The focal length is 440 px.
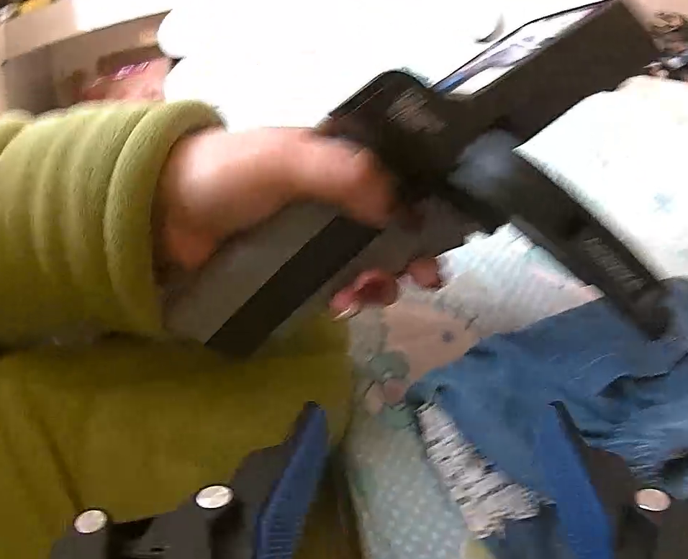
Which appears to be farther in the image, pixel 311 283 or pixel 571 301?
pixel 571 301

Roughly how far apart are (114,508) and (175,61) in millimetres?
1674

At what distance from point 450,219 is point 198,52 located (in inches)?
58.97

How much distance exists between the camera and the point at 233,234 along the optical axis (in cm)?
19.5

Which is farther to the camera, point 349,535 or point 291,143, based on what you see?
point 349,535

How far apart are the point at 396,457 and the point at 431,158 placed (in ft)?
0.534

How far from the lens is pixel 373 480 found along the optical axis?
221 mm

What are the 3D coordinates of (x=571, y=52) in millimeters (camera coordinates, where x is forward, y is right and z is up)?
(145, 87, 94)

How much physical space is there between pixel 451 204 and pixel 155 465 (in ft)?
0.670

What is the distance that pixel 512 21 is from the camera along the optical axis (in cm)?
142.4

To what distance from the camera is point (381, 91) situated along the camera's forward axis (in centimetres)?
15.5

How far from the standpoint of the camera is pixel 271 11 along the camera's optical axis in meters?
1.301

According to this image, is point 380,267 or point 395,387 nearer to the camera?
point 380,267

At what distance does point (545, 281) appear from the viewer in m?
0.314

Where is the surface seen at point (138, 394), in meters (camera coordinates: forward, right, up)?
(0.250, -0.131, -0.068)

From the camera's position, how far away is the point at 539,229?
143mm

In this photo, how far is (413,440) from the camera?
23.7cm

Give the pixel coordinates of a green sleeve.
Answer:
(41,220)
